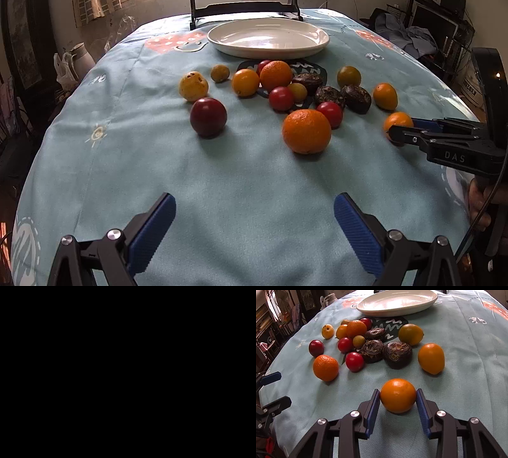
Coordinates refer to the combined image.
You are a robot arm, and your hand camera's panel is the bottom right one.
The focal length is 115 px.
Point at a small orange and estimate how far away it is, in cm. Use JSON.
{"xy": [398, 395], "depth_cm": 10.6}
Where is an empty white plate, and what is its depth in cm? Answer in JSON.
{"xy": [398, 301], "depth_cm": 35.2}
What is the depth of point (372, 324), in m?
0.26
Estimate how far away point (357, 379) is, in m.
0.16
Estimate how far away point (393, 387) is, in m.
0.11
